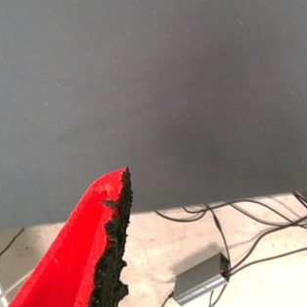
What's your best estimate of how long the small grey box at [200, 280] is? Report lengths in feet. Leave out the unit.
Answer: 0.8
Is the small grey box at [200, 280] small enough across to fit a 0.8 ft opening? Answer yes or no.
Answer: Yes.
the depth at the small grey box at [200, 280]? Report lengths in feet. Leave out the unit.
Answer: 4.6
